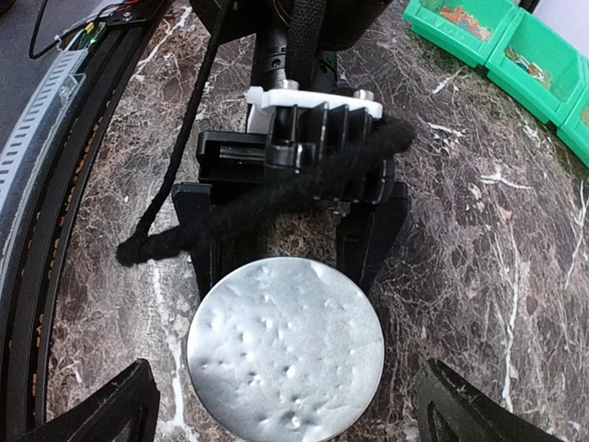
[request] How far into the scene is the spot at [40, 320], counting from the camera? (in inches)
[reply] 6.7
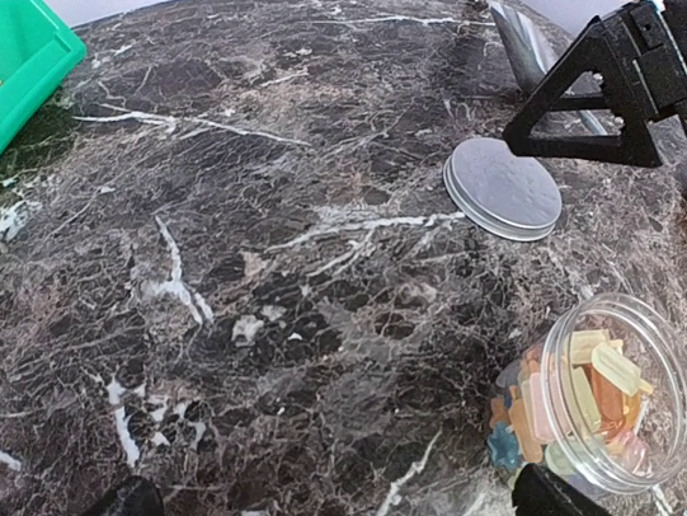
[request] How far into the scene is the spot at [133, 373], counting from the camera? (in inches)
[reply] 6.7
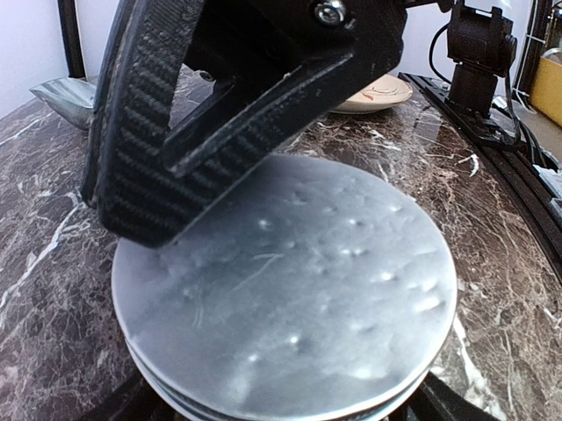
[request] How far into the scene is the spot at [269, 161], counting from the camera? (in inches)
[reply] 3.8
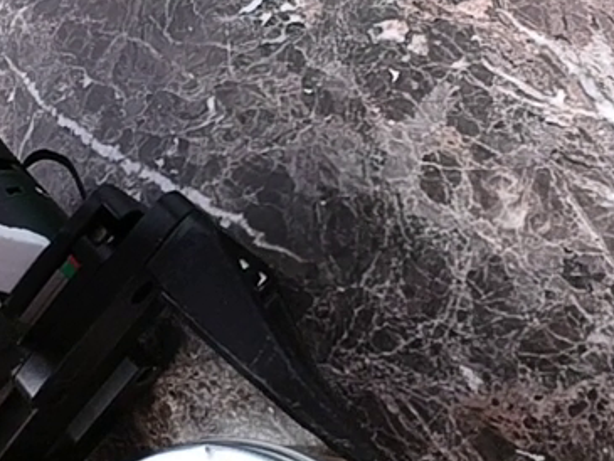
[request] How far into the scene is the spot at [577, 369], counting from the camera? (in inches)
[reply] 5.9
